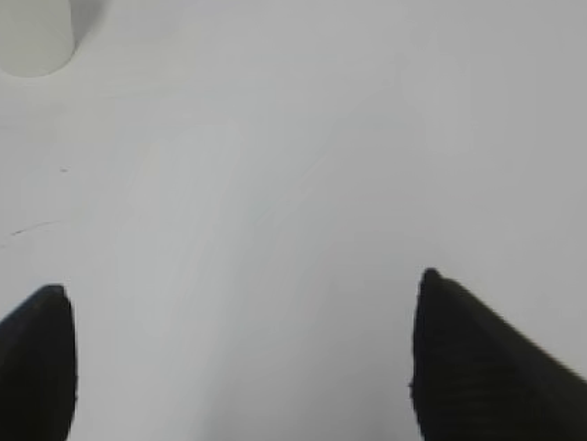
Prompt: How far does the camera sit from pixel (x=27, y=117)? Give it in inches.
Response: Around 16.1 in.

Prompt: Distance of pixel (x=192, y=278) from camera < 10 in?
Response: No.

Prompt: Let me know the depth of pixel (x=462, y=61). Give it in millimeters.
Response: About 462 mm.

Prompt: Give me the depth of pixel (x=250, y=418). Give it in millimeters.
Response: Close to 325 mm.

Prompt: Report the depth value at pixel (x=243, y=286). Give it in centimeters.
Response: It's about 36.1 cm away.

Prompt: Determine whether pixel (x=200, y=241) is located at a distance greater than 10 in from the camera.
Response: Yes.

